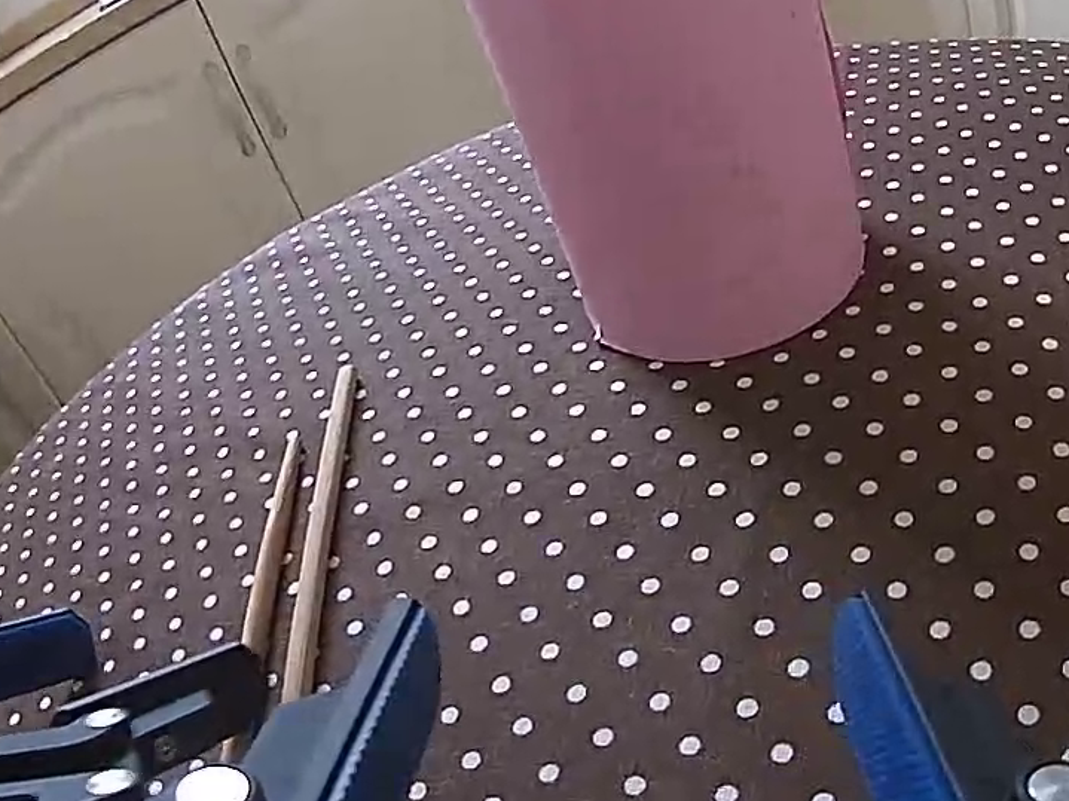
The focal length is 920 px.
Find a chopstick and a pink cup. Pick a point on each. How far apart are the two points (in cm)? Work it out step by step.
Chopstick: at (347, 381), depth ≈ 26.1 cm
Pink cup: at (660, 58), depth ≈ 17.9 cm
Offset in the image plane ≈ 11.1 cm
Depth offset = 26.1 − 17.9 = 8.2 cm
Total distance = √(offset in the image plane² + depth offset²) = √(11.1² + 8.2²) = 13.8 cm
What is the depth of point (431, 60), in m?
1.17
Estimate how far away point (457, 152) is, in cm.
37.8
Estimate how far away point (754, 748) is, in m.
0.14
